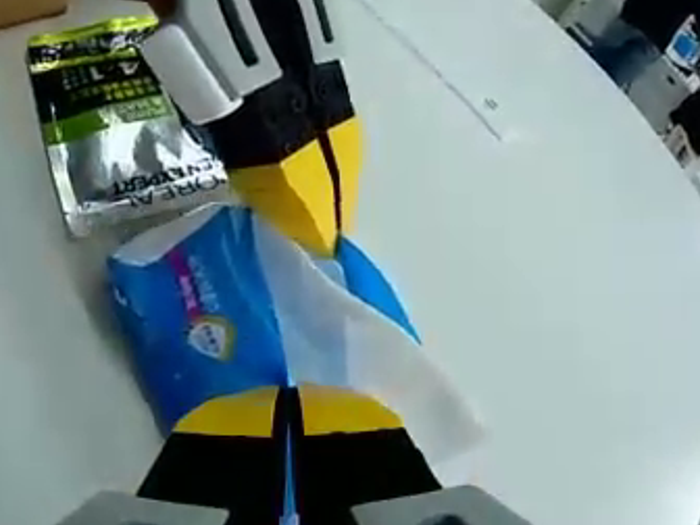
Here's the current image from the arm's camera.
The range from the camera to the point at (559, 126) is 46.1 centimetres.
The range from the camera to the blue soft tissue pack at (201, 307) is 13.8 centimetres.
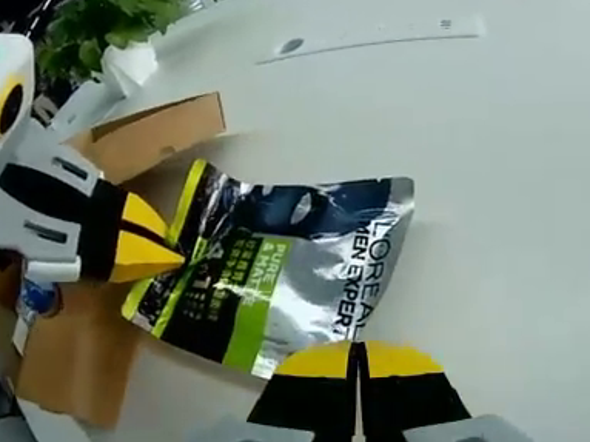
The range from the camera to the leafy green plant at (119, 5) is 45.5 centimetres.
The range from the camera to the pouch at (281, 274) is 17.1 centimetres.
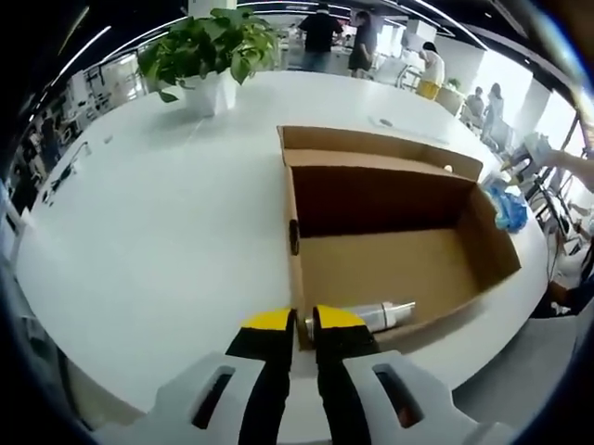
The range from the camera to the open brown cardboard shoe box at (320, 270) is 21.2 centimetres.
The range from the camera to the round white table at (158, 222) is 22.9 centimetres.
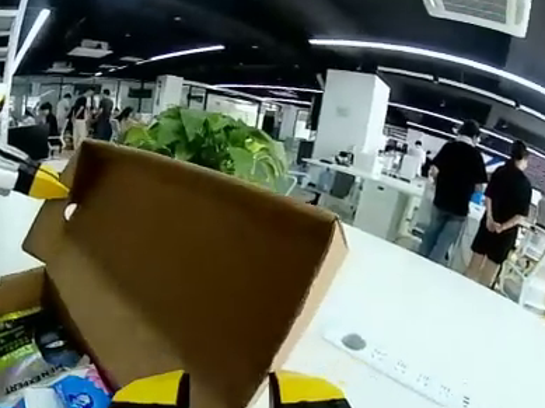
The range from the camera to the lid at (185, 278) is 17.7 centimetres.
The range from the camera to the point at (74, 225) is 25.6 centimetres.
